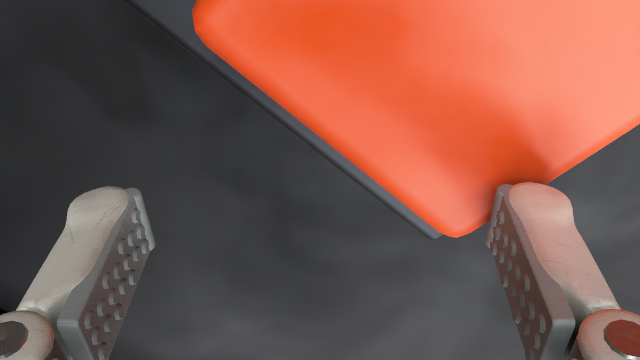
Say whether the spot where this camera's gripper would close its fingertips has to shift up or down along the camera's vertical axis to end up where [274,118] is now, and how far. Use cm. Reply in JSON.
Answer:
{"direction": "up", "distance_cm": 2.0}

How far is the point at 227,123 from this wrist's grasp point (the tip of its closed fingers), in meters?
0.036

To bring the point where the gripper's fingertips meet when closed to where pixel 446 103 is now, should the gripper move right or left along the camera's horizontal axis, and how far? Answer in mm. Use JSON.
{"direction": "right", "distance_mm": 23}

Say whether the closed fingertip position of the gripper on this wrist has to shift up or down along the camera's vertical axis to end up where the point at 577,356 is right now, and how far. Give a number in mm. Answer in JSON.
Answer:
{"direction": "down", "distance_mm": 20}

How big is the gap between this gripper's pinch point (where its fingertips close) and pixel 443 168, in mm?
27

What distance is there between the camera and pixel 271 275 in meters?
0.174

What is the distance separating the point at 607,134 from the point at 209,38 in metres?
0.074

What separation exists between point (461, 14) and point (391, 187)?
0.123 feet

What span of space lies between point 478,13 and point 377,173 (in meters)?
0.036

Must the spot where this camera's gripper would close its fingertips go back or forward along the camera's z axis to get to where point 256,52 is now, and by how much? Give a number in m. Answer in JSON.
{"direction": "back", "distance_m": 0.023}

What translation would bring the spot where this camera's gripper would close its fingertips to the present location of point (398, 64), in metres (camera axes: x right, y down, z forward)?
(0.014, -0.026, -0.022)

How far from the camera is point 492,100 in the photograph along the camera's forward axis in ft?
0.336

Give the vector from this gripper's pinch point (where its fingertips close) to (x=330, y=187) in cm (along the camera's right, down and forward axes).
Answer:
(0.3, -0.4, 3.3)

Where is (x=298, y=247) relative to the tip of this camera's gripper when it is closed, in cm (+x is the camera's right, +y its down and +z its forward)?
(-0.6, 1.3, 4.7)

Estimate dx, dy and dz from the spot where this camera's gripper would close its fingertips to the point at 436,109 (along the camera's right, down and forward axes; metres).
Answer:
(0.021, -0.019, -0.016)

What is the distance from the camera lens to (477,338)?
19.2 centimetres

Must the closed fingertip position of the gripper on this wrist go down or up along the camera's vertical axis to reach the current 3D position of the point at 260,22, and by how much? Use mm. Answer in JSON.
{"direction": "up", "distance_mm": 32}

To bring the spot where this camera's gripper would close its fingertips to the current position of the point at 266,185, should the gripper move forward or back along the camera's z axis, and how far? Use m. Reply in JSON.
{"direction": "forward", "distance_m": 0.033}

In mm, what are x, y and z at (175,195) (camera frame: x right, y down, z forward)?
(-39, 4, 155)

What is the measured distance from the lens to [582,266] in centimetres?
9.6
